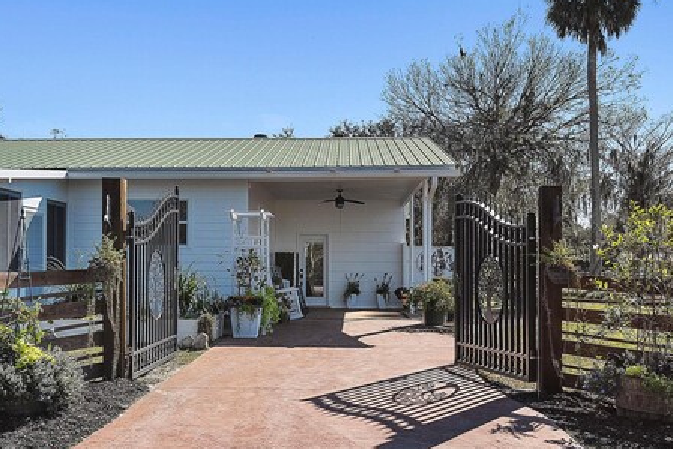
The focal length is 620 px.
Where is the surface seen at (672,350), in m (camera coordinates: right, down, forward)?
(2.89, 1.09, 5.30)

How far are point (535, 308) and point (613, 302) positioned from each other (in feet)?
3.52

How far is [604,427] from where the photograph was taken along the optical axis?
16.9ft

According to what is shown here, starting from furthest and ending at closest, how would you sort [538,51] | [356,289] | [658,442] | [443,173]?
[538,51]
[356,289]
[443,173]
[658,442]

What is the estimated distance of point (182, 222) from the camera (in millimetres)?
13026

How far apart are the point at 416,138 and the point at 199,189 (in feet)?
21.7

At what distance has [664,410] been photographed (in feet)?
16.7

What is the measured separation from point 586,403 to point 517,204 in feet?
73.6

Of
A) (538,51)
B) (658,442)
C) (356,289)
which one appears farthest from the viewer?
(538,51)

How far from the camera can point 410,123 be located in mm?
28559

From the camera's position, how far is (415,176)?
40.2 ft

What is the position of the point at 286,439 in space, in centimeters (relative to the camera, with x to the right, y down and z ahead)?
(-41, 175, 494)

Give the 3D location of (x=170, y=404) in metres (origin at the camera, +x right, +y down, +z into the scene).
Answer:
(-1.66, 1.81, 6.09)

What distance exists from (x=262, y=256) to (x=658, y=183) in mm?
28734

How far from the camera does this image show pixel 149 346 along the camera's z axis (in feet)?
25.3

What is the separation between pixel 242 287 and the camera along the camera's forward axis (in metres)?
11.7

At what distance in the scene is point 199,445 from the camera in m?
4.77

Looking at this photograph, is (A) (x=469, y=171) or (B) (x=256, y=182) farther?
(A) (x=469, y=171)

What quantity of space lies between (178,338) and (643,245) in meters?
6.85

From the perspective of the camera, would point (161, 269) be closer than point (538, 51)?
Yes

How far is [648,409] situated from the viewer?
16.9ft

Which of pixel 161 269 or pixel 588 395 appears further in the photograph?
pixel 161 269

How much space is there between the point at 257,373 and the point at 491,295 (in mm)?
3071
